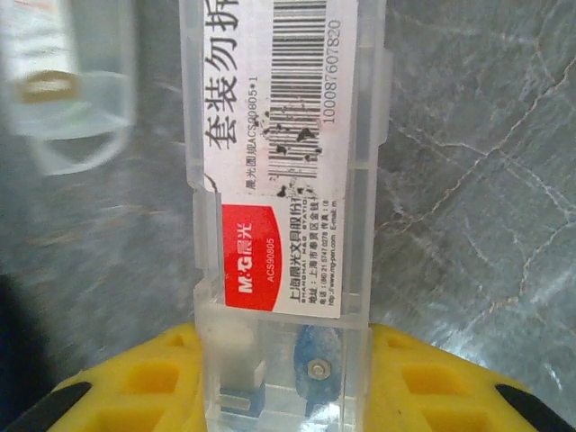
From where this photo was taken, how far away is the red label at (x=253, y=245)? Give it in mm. Somewhere near 73 mm.
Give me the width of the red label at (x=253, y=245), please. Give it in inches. About 0.5 in, judging by the image.
